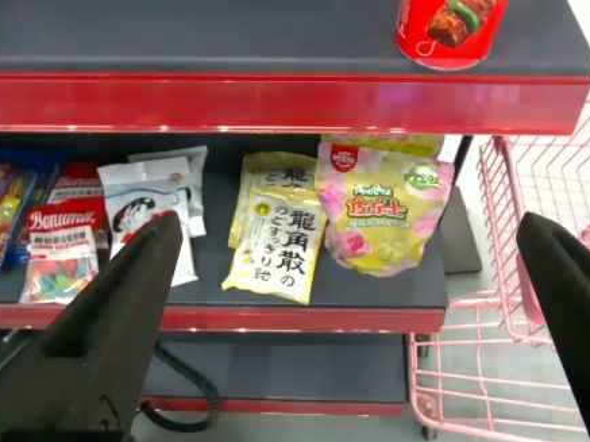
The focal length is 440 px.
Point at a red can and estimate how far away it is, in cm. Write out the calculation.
Pixel: (444, 27)
Edges: (396, 35), (494, 35)
Size in pixels = 494 - 396 = 98 px
Physical size ≈ 6.0 cm
Distance from the camera = focal length × physical size / size in pixels = 440 × 6.0 / 98 = 26.9 cm
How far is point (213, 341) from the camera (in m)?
1.04
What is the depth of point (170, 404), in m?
1.01
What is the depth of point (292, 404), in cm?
99.5
